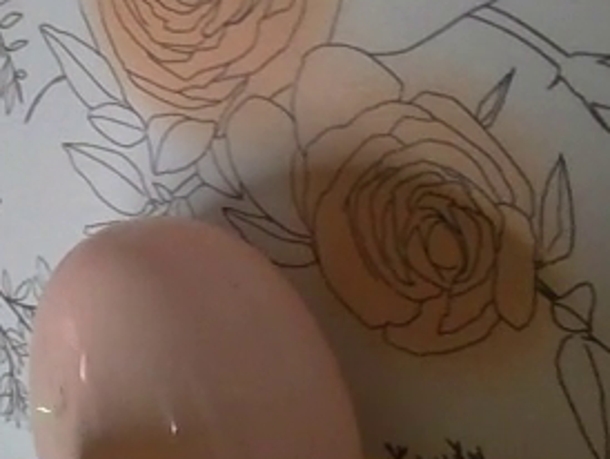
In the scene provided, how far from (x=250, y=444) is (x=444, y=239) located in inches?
1.10

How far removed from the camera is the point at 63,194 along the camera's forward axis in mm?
124

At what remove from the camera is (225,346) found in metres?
0.082

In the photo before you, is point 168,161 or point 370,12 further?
point 168,161

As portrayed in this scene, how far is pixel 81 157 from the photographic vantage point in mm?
120

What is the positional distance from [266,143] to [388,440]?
0.035 m

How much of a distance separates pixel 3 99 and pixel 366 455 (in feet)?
0.247

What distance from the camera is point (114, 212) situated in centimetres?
11.8

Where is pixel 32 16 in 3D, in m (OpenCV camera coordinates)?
(-0.040, -0.031, 0.121)

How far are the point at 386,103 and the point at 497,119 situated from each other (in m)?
0.012

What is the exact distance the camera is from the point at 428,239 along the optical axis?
0.091m

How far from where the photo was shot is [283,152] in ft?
0.326

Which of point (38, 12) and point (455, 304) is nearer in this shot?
point (455, 304)

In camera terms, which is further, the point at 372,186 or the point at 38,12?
the point at 38,12

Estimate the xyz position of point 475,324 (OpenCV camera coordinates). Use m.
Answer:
(0.016, 0.009, 0.090)

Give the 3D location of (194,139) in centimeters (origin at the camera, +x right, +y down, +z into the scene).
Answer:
(-1.4, -1.1, 10.7)

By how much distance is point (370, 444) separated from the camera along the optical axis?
0.327ft

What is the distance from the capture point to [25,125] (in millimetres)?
126

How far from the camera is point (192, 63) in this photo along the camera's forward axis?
10.5 cm

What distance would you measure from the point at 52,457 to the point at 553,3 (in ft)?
0.236
